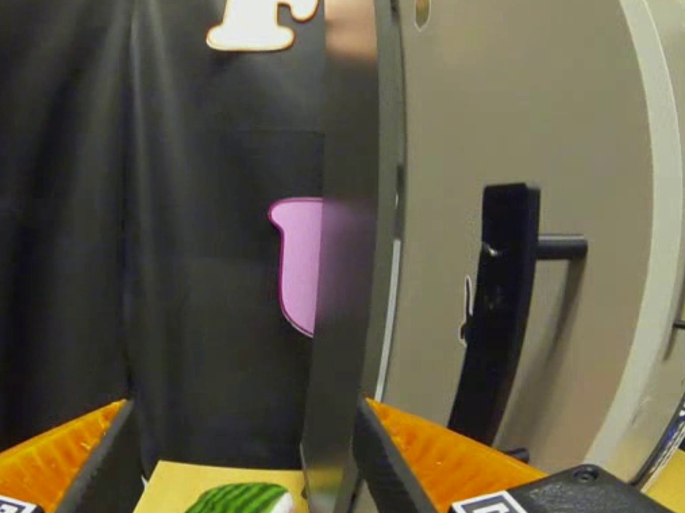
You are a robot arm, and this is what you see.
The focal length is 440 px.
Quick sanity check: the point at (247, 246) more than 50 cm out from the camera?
yep
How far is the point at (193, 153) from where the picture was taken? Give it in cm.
From where the picture was taken, the point at (193, 153) is about 76.7 cm away.
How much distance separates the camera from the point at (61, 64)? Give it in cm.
From the lens, the point at (61, 64) is about 50.9 cm away.
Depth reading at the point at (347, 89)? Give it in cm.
Along the camera's viewing axis, the point at (347, 89) is 45.7 cm out.
